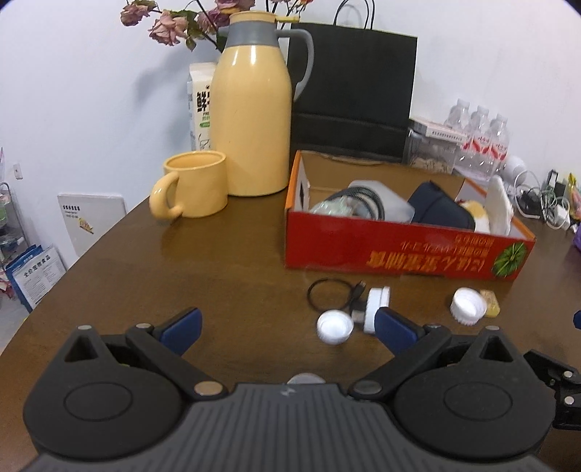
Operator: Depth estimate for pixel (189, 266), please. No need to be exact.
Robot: Maybe 29 centimetres.
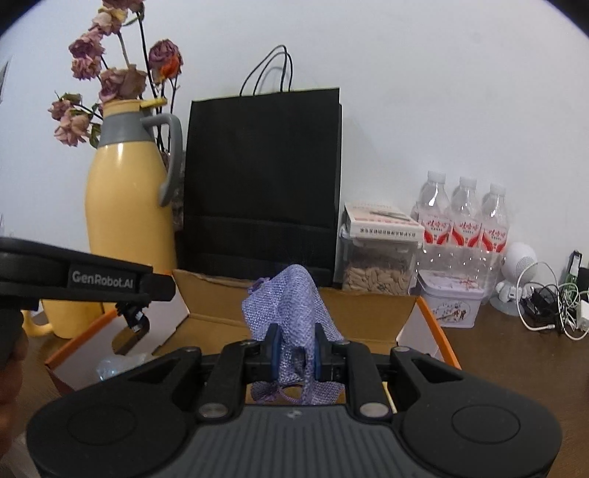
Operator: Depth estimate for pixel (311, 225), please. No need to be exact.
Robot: Maybe 39 centimetres.
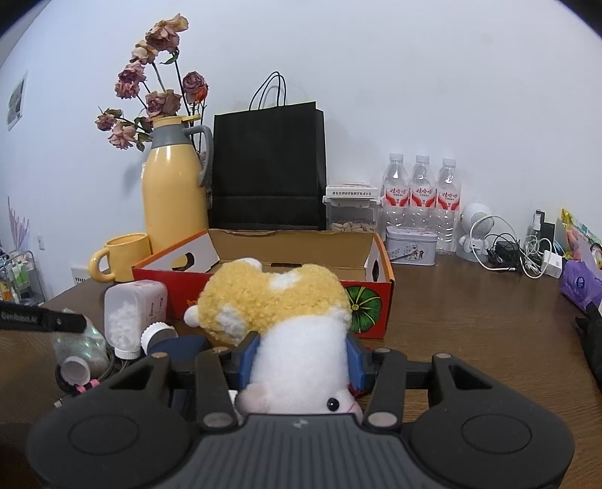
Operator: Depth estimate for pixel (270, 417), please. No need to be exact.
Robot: Maybe 6 centimetres.
